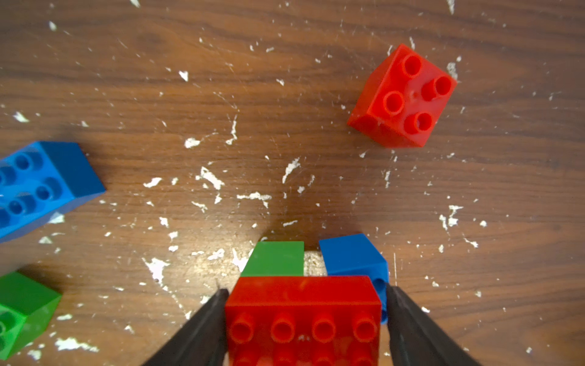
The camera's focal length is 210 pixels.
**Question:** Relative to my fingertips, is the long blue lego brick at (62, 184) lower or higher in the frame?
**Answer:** higher

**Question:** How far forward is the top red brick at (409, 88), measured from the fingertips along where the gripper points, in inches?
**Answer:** 1.5 inches

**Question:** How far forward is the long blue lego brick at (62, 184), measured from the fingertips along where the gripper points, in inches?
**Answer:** 1.3 inches

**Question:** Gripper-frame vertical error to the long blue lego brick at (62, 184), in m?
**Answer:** up 0.040 meters

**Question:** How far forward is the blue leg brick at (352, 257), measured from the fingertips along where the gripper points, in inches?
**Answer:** 0.8 inches

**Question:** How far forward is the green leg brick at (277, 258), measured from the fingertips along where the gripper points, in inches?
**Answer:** 0.8 inches

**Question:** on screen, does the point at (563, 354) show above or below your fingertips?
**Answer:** below

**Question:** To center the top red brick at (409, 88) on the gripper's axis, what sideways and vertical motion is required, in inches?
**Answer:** right 1.9 inches and up 3.3 inches

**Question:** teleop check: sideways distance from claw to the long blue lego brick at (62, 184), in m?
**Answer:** left 0.127 meters

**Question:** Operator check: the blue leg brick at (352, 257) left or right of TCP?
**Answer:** right

